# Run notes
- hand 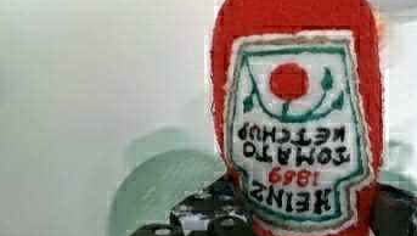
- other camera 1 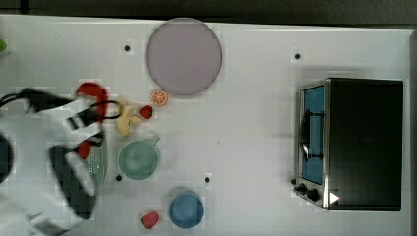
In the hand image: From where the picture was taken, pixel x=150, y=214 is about 41.2cm away.
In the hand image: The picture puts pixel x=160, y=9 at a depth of 41.9cm.
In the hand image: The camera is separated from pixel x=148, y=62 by 41.7cm.
